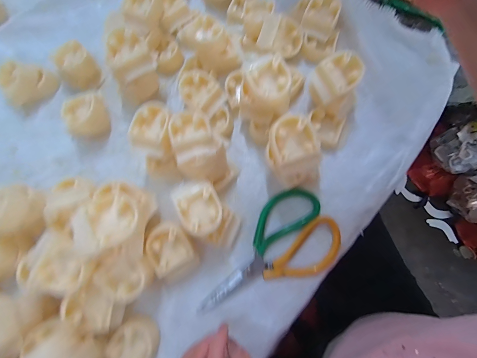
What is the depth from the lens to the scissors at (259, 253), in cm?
29.1
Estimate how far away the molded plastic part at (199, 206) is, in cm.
26.3
